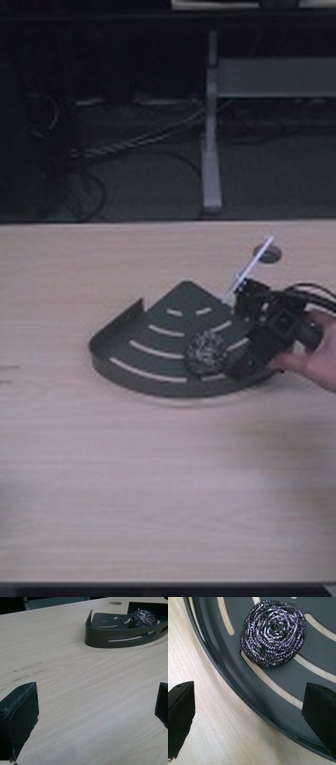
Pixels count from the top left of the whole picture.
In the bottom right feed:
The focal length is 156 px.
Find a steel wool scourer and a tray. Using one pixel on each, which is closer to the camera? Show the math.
Steel wool scourer: pixel (274, 638), depth ≈ 13.1 cm
Tray: pixel (328, 651), depth ≈ 16.3 cm
Compare the depths: 13.1 < 16.3
Closer: steel wool scourer
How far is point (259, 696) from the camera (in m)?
0.168
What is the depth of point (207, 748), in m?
0.172
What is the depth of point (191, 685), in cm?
9.2
